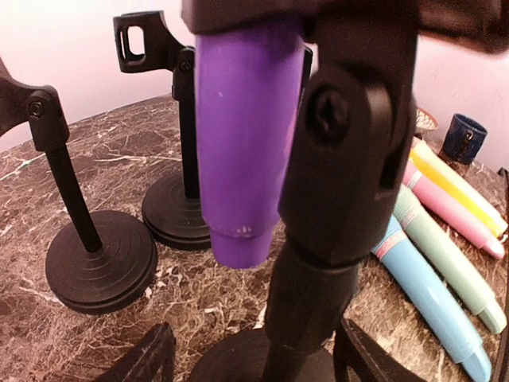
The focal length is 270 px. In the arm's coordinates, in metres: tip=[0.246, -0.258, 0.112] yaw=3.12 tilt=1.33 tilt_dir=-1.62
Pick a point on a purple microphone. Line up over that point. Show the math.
Purple microphone: pixel (248, 67)
Going straight down, the gripper lands at: (254, 336)
Gap right in the picture ≈ -0.010 m
Gap up in the picture ≈ 0.025 m
Picture right, in the arm's axes = (cos(yaw), sin(yaw)) = (cos(3.12), sin(3.12)) = (-1.000, 0.022)
Picture up, in the arm's axes = (-sin(yaw), cos(yaw)) = (-0.022, -1.000)
Move = gap right × picture right + gap up × picture up = -0.010 × (-1.000, 0.022) + 0.025 × (-0.022, -1.000) = (0.009, -0.025) m
New position = tip + move = (0.246, -0.258) + (0.009, -0.025) = (0.255, -0.283) m
Length of the move = √(0.009² + (-0.025)²) = 0.027 m
Lined up already (within 0.02 m)? 0.027 ≥ 0.02, so no
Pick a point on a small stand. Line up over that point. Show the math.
Small stand: pixel (101, 259)
Going straight down, the gripper lands at: (254, 336)
Gap right in the picture ≈ -0.120 m
Gap up in the picture ≈ 0.087 m
Picture right, in the arm's axes = (cos(yaw), sin(yaw)) = (cos(3.12), sin(3.12)) = (-1.000, 0.022)
Picture up, in the arm's axes = (-sin(yaw), cos(yaw)) = (-0.022, -1.000)
Move = gap right × picture right + gap up × picture up = -0.120 × (-1.000, 0.022) + 0.087 × (-0.022, -1.000) = (0.118, -0.090) m
New position = tip + move = (0.246, -0.258) + (0.118, -0.090) = (0.364, -0.348) m
Length of the move = √(0.118² + (-0.090)²) = 0.148 m
Lined up already (within 0.02 m)? 0.148 ≥ 0.02, so no
